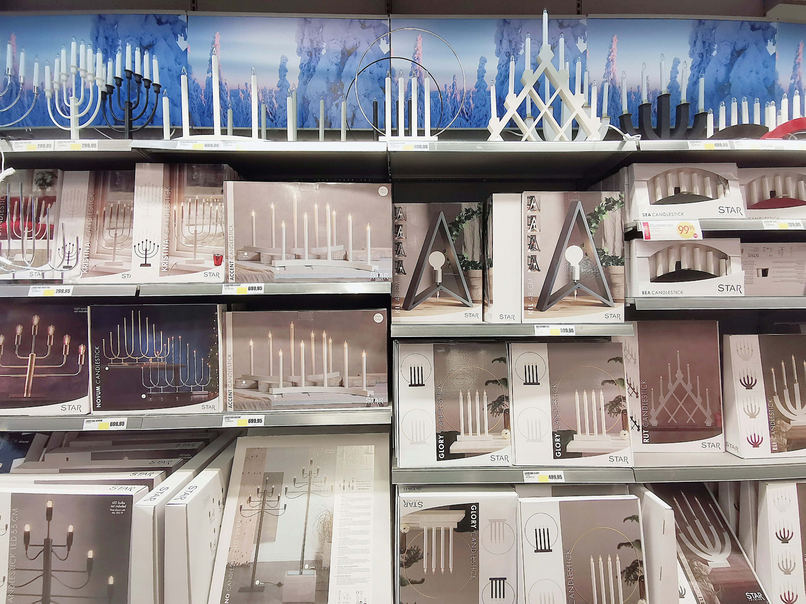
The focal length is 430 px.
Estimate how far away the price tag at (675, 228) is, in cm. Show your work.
Opposite edges: (642, 230), (701, 230)
True size ≈ 21.2 cm
Size in pixels = 701 - 642 = 59 px
Depth = focal length × true size / size in pixels = 430 × 21.2 / 59 = 154.5 cm
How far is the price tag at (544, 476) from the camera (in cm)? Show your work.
Opposite edges: (523, 476), (564, 476)
True size ≈ 14.6 cm
Size in pixels = 564 - 523 = 41 px
Depth = focal length × true size / size in pixels = 430 × 14.6 / 41 = 153.1 cm
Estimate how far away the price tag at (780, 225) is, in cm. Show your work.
Opposite edges: (762, 224), (803, 224)
True size ≈ 15.0 cm
Size in pixels = 803 - 762 = 41 px
Depth = focal length × true size / size in pixels = 430 × 15.0 / 41 = 157.3 cm
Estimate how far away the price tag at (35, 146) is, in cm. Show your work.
Opposite edges: (11, 146), (54, 145)
True size ≈ 14.7 cm
Size in pixels = √((54 - 11)² + (146 - 145)²) = 43 px
Depth = focal length × true size / size in pixels = 430 × 14.7 / 43 = 147.0 cm
